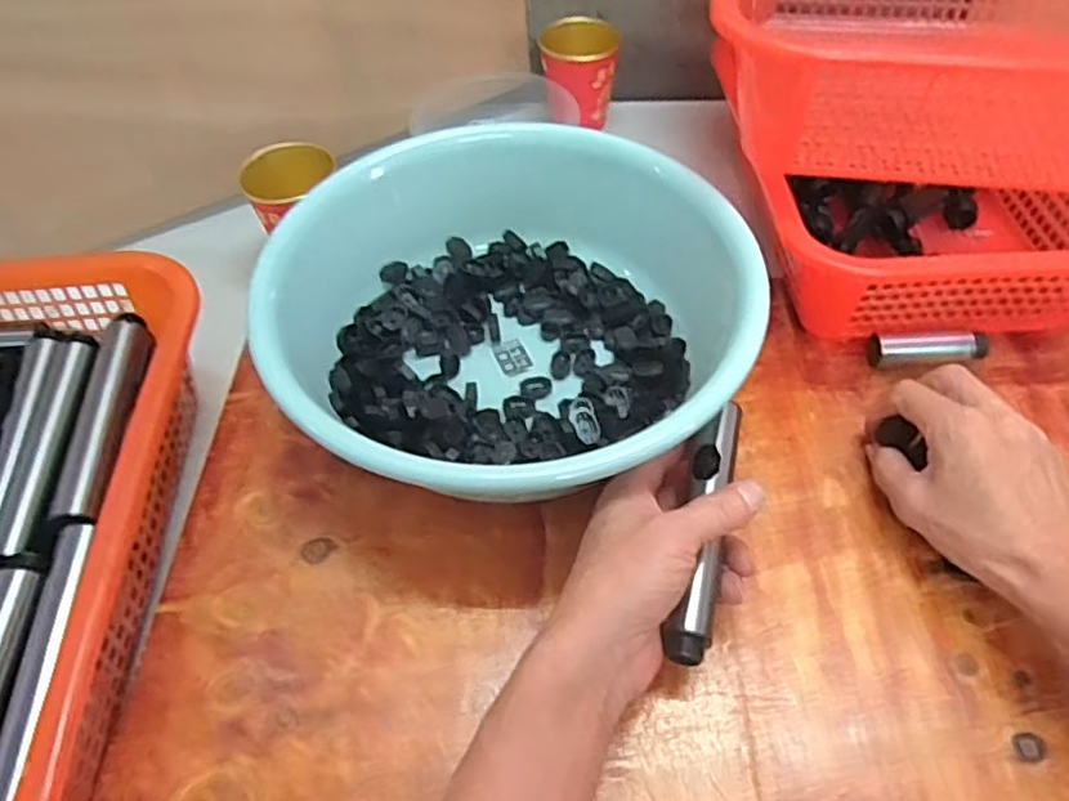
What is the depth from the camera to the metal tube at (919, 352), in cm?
51.6
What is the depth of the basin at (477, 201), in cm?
49.4
